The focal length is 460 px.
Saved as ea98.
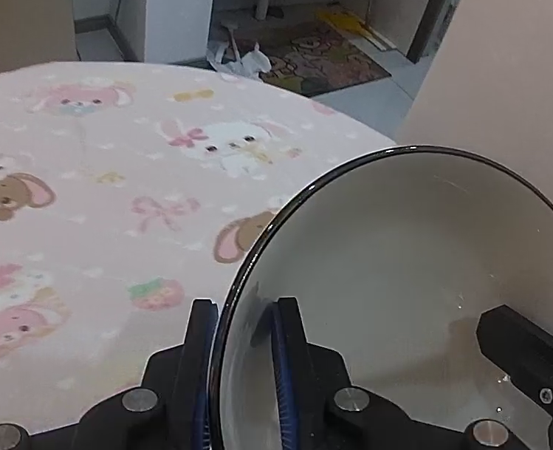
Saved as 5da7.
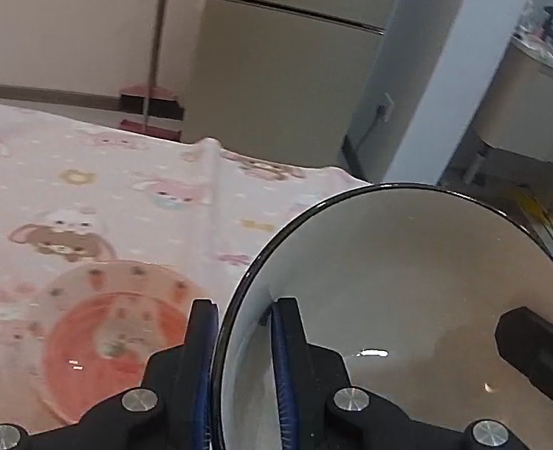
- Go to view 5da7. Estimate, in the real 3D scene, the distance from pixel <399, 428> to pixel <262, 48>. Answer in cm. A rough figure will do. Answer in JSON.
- {"estimate_cm": 124}
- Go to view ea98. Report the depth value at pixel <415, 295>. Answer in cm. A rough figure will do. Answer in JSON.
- {"estimate_cm": 14}
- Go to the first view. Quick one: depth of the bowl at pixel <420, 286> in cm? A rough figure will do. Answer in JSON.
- {"estimate_cm": 14}
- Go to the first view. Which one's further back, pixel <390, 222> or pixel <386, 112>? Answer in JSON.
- {"estimate": "pixel <386, 112>"}
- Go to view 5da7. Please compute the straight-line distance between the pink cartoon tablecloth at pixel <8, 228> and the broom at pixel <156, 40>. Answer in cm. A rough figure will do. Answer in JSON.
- {"estimate_cm": 120}
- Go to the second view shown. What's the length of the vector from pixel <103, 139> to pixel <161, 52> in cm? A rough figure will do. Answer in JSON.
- {"estimate_cm": 110}
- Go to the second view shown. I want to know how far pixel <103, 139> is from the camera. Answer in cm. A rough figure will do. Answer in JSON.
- {"estimate_cm": 48}
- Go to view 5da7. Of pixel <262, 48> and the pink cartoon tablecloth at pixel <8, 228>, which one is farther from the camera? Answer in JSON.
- {"estimate": "pixel <262, 48>"}
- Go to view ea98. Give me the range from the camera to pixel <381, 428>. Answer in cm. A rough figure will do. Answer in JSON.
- {"estimate_cm": 7}
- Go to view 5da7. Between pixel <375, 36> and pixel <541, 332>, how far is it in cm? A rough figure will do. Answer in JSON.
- {"estimate_cm": 124}
